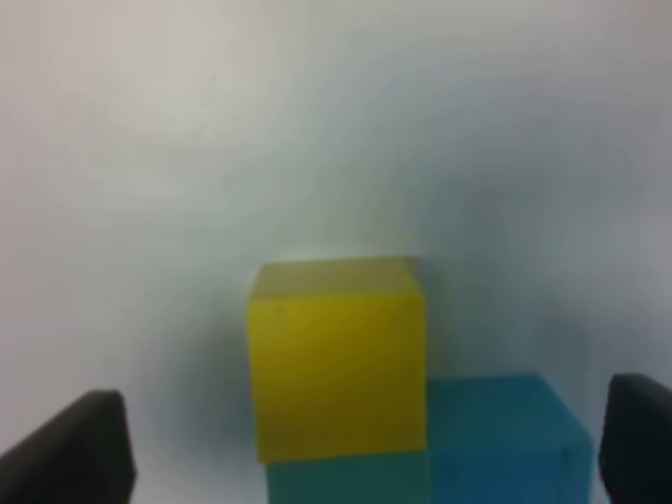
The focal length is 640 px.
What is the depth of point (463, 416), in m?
0.168
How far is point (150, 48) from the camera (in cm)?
16.3
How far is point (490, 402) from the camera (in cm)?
17.5
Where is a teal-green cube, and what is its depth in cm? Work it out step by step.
Location: (395, 478)
Edge pixels: (267, 477), (428, 477)
Span in pixels = 428 - 267 = 161 px
Actual span ≈ 3.9 cm
Distance = focal length × actual span / span in pixels = 640 × 3.9 / 161 = 15.5 cm
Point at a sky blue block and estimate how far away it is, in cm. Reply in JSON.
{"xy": [507, 445], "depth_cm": 15.6}
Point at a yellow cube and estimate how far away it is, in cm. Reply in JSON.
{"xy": [337, 326], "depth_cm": 14.2}
